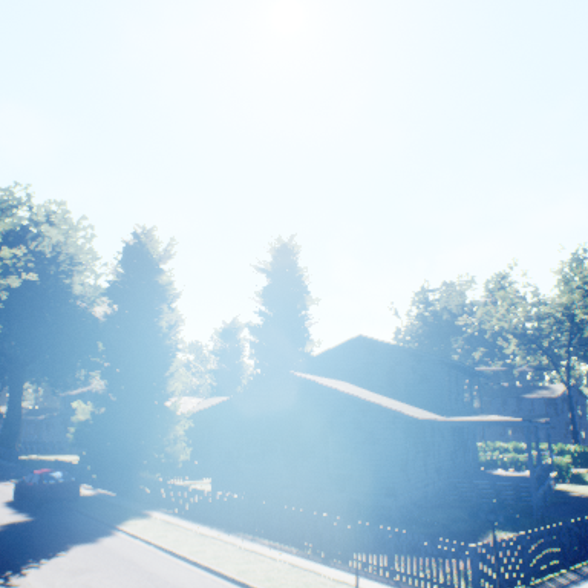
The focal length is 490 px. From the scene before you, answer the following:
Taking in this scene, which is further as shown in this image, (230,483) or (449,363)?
(449,363)

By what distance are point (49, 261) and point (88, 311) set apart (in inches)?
277

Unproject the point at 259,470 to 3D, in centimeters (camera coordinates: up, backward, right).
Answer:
(-913, -2497, -182)

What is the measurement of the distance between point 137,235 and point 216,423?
503 inches

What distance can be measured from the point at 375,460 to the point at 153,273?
1692 cm

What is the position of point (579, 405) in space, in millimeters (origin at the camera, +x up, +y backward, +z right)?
(-17731, -79679, 44678)

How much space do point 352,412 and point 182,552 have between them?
10480 mm

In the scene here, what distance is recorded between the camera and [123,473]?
1003 inches

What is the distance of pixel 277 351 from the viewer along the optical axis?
53.5 meters

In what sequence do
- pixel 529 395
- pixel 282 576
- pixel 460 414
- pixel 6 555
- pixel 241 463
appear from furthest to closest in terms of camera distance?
pixel 529 395, pixel 460 414, pixel 241 463, pixel 6 555, pixel 282 576

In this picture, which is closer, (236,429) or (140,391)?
(236,429)

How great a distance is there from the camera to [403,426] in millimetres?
23630

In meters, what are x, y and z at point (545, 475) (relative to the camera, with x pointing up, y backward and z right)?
(-11.17, -30.77, 15.27)

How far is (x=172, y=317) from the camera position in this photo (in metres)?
29.5

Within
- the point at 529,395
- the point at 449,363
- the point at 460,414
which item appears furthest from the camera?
the point at 529,395

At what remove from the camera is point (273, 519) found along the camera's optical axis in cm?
1738

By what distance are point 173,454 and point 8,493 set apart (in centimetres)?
985

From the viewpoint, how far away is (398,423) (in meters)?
23.1

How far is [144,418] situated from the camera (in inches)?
1098

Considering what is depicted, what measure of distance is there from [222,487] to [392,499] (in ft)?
30.6

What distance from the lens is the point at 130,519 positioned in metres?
20.1

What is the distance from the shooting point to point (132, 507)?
23.1 metres

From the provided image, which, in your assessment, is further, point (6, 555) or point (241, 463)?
point (241, 463)
